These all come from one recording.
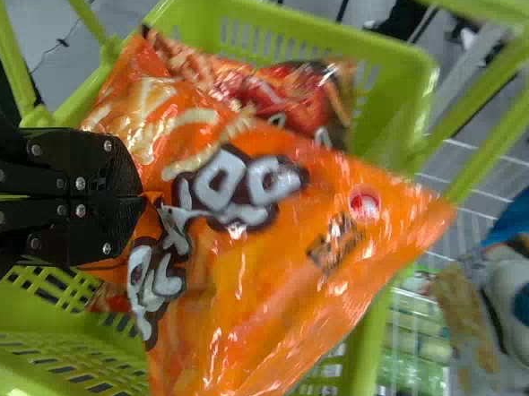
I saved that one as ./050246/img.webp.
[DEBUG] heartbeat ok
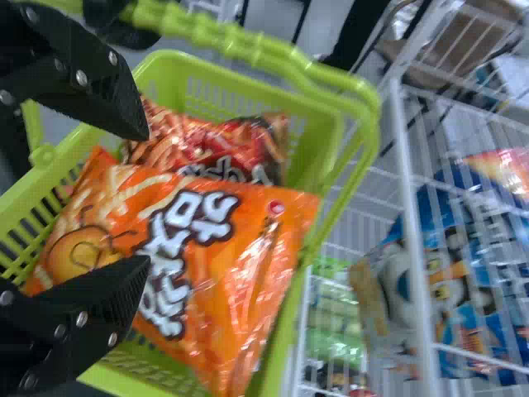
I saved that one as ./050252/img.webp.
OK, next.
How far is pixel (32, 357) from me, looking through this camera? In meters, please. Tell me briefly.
I'd say 0.10 m.
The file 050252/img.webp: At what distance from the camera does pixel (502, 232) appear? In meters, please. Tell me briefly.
Its depth is about 0.37 m.
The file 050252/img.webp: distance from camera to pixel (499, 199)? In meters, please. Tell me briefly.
0.38 m from the camera.
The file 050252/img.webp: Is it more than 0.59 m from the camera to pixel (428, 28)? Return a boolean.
False
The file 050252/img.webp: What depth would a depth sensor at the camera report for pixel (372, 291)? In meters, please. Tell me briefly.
The depth is 0.48 m.
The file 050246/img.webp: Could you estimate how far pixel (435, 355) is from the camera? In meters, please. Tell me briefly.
It's 0.61 m away.
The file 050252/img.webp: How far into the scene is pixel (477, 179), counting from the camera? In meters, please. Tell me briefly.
About 0.40 m from the camera.
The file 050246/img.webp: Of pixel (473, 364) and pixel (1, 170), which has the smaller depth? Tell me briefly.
Pixel (1, 170), by the look of it.
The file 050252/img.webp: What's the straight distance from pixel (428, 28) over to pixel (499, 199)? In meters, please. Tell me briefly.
About 0.22 m apart.
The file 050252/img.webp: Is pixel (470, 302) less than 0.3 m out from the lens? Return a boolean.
False
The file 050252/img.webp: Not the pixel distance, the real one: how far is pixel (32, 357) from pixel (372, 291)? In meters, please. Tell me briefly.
They're about 0.46 m apart.
